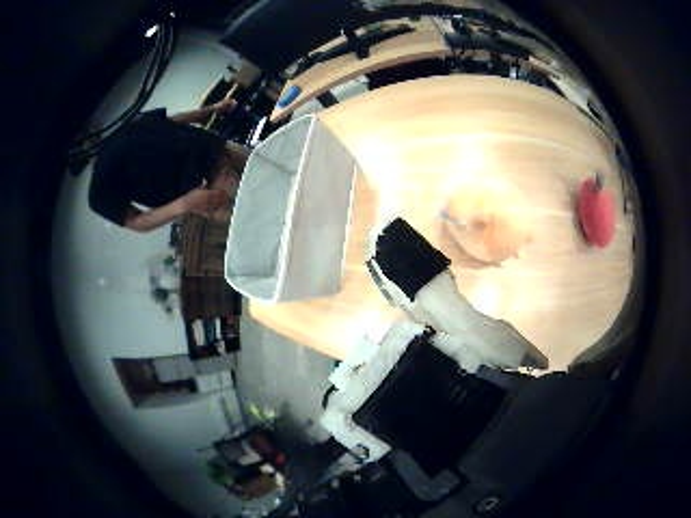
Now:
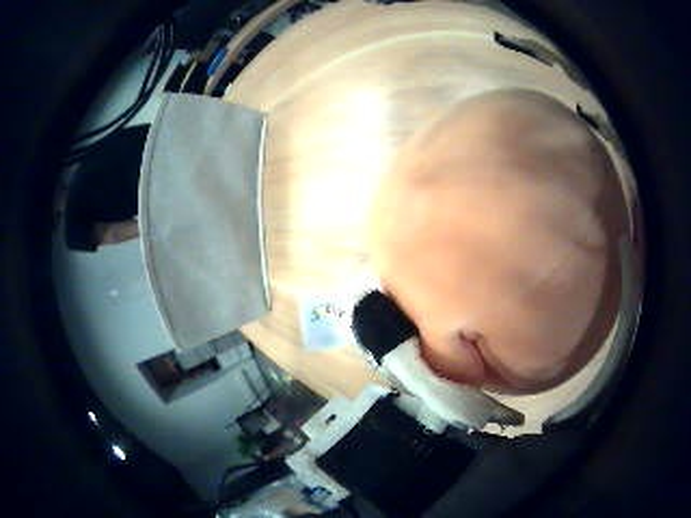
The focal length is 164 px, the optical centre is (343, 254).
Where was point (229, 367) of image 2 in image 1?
[207, 393]
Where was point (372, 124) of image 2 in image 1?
[429, 181]
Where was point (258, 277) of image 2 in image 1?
[340, 260]
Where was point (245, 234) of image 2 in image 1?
[341, 228]
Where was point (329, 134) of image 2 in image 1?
[406, 182]
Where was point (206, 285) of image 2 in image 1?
[317, 251]
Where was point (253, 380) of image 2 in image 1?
[231, 411]
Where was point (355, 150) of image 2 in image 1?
[421, 192]
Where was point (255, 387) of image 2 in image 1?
[232, 418]
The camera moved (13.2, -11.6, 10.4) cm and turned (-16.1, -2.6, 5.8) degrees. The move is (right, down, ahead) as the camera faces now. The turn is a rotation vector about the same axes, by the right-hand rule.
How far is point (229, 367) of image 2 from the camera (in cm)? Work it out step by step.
Match in image 1: (207, 393)
Lens distortion: too large to triangulate
Estimated depth ≈ 226.8 cm
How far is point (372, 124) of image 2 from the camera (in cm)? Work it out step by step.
Match in image 1: (429, 181)
Lens distortion: too large to triangulate
Estimated depth ≈ 11.0 cm
